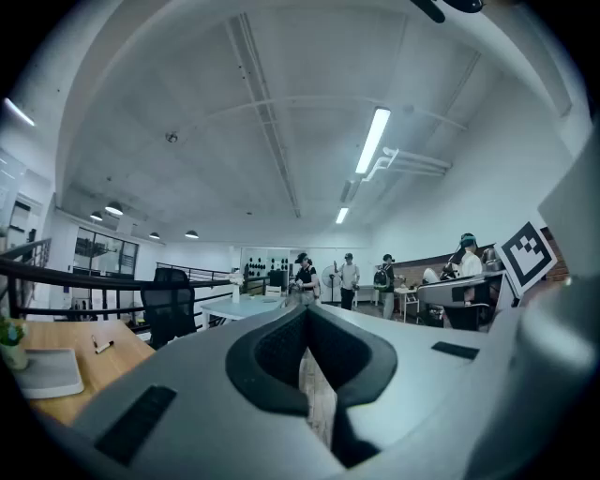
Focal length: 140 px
what depth is the spot at pixel (296, 218) at
A rough figure will do.
Around 6.0 m.
Say how far the spot at pixel (303, 200) is from the spot at pixel (283, 135). A rough figure will do.
Around 2.5 m.
Quick one: depth of the spot at pixel (224, 195)? A rough figure will do.
Around 4.3 m.
Tell me the distance between the spot at pixel (349, 153) and the spot at pixel (296, 218). A rough figure will do.
Around 3.8 m.
Checking: how far is the spot at pixel (303, 200) from my camera right now? A rough figure will do.
Around 4.5 m.
From the camera, how far is the spot at pixel (283, 135)? A rough figure will do.
Around 2.1 m.
